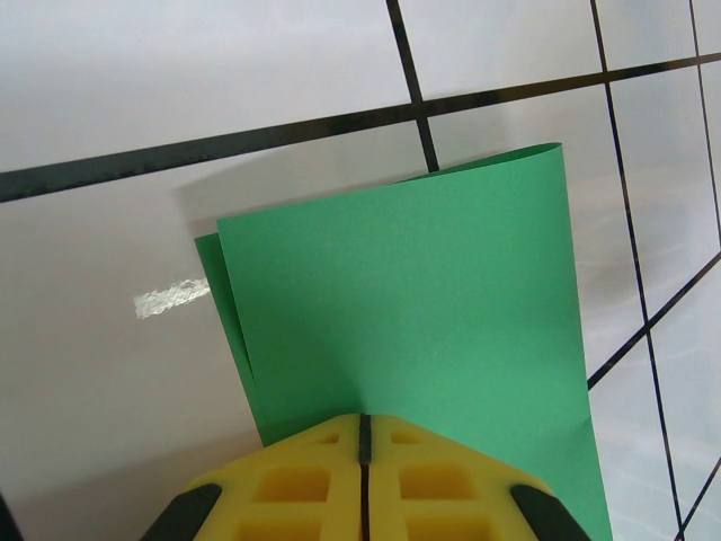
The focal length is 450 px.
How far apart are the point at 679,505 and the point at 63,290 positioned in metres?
0.254

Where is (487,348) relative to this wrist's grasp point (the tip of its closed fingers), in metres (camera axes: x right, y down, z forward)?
(0.030, -0.016, 0.013)

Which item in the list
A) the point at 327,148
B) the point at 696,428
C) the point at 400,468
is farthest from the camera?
the point at 696,428

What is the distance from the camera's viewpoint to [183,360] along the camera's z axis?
7.6 cm

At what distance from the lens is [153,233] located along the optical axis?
2.88 inches

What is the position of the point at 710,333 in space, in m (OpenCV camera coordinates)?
(0.180, 0.031, 0.226)

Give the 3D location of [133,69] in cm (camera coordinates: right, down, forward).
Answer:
(-3.7, -3.3, 7.2)

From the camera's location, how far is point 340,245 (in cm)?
8.7

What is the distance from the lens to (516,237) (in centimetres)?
10.7

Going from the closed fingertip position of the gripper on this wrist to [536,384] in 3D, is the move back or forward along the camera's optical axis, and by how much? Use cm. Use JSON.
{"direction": "forward", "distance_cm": 2.4}

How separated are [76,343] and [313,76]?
66mm

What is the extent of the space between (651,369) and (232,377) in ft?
0.590

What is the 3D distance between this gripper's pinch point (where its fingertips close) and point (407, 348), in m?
0.020

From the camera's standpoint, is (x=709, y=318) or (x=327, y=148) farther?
(x=709, y=318)

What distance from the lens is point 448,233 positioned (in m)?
0.098

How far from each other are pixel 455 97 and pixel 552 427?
93 mm

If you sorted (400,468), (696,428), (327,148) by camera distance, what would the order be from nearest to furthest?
(400,468), (327,148), (696,428)

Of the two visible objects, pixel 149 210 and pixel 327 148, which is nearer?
pixel 149 210

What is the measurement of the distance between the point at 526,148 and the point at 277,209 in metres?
0.078

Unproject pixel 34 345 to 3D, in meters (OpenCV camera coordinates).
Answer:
(-0.047, 0.010, 0.064)

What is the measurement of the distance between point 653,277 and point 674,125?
0.073m

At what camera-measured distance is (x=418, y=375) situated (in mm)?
98

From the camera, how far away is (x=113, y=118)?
0.070 m

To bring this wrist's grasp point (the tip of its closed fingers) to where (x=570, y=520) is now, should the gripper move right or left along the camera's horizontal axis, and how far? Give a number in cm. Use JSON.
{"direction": "right", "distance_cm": 2.5}

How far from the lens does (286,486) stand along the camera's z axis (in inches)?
2.84

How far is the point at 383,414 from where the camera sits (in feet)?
0.313

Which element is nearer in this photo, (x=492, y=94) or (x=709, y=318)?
(x=492, y=94)
